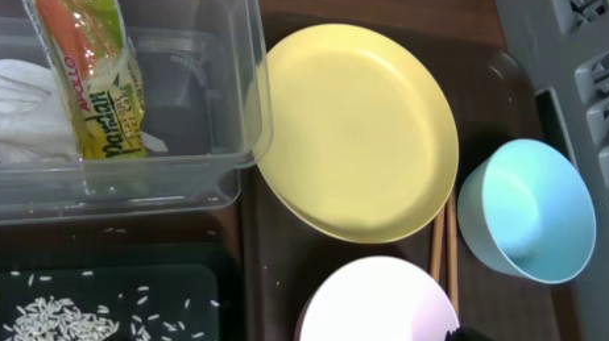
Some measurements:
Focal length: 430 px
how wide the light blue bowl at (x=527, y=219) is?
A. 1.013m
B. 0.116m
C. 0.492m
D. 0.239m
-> B. 0.116m
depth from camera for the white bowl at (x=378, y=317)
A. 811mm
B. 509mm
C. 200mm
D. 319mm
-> D. 319mm
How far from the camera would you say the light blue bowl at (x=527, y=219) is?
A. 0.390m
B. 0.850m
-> A. 0.390m
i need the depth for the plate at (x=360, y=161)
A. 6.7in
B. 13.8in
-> B. 13.8in
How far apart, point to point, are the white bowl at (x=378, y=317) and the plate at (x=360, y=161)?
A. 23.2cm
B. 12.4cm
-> B. 12.4cm
